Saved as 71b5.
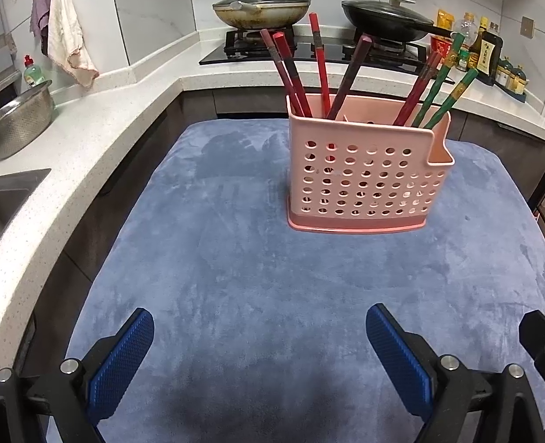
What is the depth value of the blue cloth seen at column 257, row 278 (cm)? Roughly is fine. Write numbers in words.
twenty-eight centimetres

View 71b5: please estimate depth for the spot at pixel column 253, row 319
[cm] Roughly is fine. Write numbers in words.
twenty-five centimetres

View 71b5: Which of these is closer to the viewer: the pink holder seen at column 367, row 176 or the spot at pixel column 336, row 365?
the spot at pixel column 336, row 365

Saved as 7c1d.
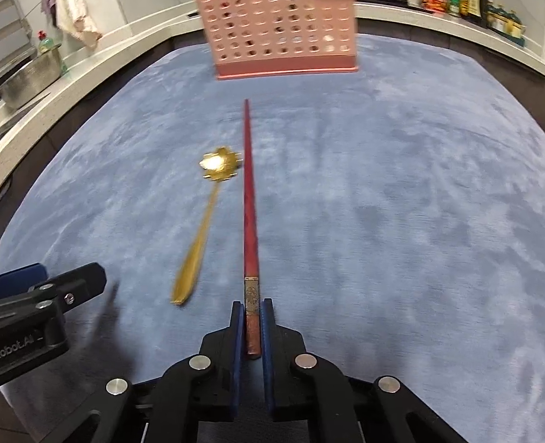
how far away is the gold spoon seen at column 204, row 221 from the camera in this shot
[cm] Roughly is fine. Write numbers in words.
seventeen centimetres

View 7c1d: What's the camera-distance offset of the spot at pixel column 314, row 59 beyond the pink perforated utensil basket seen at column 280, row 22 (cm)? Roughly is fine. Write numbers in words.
four centimetres

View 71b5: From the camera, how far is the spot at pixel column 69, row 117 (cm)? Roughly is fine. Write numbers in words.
fifty centimetres

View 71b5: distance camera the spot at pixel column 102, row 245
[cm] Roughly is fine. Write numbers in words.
thirty-nine centimetres

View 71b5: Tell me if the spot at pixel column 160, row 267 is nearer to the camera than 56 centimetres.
yes

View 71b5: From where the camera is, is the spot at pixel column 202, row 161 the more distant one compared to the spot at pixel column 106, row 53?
no

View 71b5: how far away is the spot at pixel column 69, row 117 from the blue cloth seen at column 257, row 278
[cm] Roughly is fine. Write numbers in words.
sixty-three centimetres

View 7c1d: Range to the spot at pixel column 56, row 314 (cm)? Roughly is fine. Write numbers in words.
seven centimetres

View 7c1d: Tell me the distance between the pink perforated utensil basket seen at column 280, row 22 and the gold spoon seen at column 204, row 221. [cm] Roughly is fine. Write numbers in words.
twenty-five centimetres

